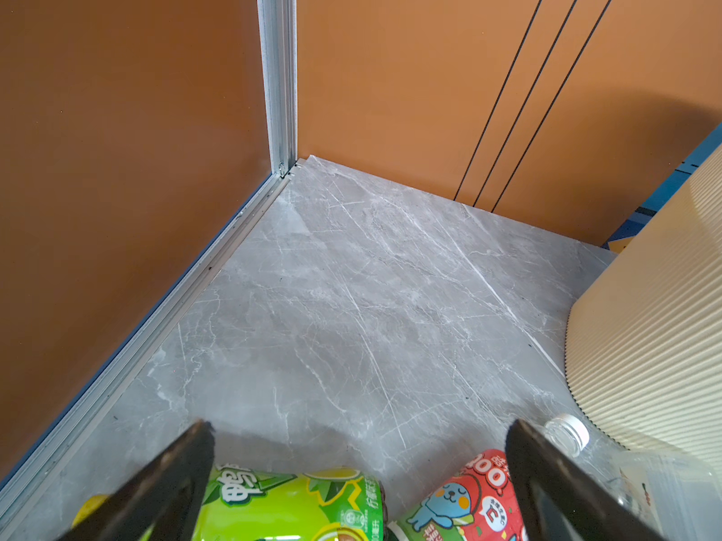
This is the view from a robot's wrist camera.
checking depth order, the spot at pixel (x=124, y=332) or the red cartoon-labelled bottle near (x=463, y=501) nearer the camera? red cartoon-labelled bottle near (x=463, y=501)
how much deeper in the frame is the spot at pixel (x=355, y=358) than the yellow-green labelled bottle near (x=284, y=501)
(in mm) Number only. 137
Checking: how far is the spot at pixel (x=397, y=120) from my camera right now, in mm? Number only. 508
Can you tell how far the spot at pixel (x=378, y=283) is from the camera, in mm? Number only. 417
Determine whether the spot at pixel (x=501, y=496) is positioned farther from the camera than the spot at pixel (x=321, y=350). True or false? false
